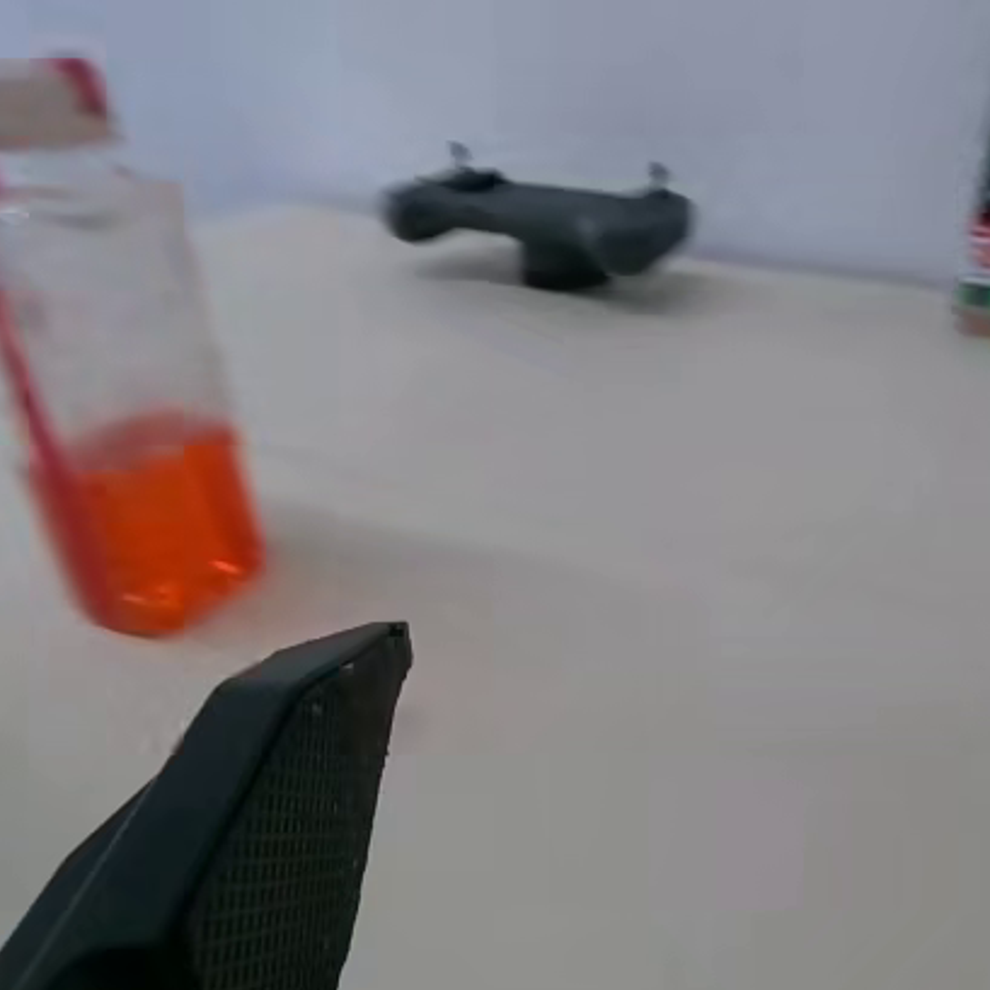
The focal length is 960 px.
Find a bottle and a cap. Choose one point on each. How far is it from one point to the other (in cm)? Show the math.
Bottle: pixel (71, 245), depth ≈ 24.4 cm
Cap: pixel (1, 102), depth ≈ 23.0 cm
Difference in the image plane ≈ 3.1 cm
Depth difference = 24.4 - 23.0 = 1.4 cm
Distance = √(difference in the image plane² + depth difference²) = √(3.1² + 1.4²) = 3.4 cm
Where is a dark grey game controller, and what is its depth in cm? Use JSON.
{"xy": [582, 236], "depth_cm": 56.3}
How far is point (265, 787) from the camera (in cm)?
6.7
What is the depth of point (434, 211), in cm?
61.4
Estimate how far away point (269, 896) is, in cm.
6.7
